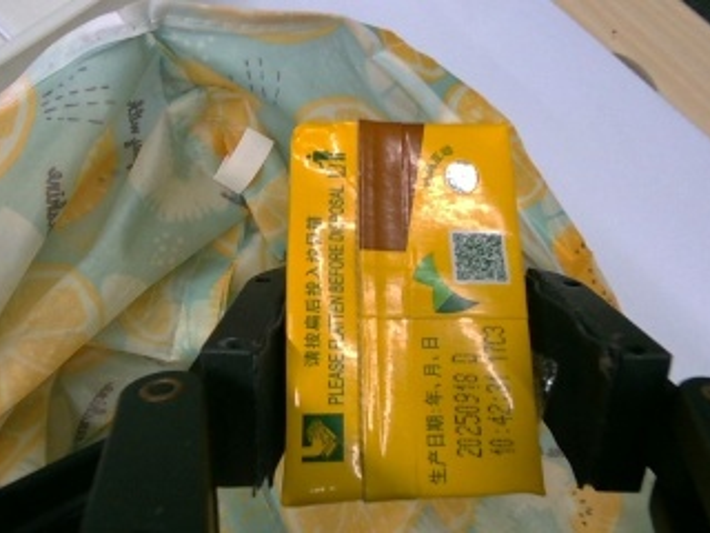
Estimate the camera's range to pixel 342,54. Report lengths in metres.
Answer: 0.152 metres
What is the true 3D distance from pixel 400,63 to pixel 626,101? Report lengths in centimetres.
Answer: 14.2 centimetres
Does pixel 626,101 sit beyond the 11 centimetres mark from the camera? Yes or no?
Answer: Yes
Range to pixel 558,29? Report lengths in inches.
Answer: 9.5 inches
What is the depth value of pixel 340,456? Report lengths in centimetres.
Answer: 7.6 centimetres
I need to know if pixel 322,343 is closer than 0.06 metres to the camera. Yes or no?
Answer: No
